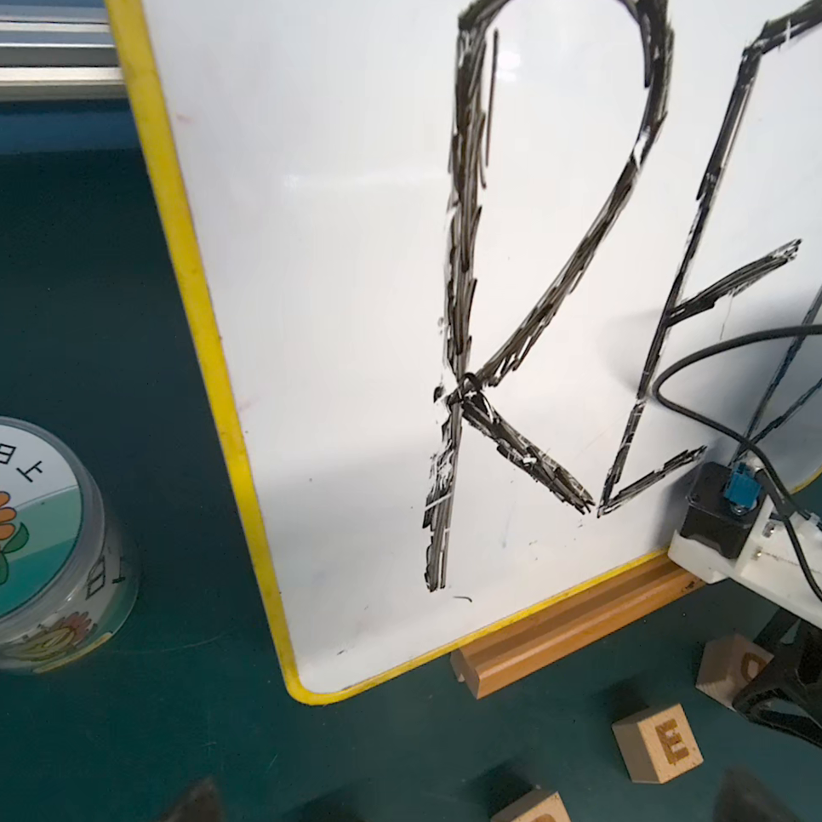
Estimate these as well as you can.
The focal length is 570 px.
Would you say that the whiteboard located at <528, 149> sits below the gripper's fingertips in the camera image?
No.
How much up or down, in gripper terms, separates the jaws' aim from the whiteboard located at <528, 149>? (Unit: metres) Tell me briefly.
Should be 0.089 m up.
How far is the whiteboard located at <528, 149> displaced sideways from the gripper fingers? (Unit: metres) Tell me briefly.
Looks like 0.016 m to the right.
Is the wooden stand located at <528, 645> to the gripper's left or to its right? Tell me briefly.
Right, as far as I can tell.
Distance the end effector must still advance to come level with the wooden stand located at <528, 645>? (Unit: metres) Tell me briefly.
0.144 m more.
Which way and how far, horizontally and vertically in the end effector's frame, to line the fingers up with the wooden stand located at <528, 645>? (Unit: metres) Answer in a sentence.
Shift 0.031 m to the right and 0.109 m down.
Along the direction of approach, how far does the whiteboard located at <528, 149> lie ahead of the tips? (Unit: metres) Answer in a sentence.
That'd be 0.100 m.
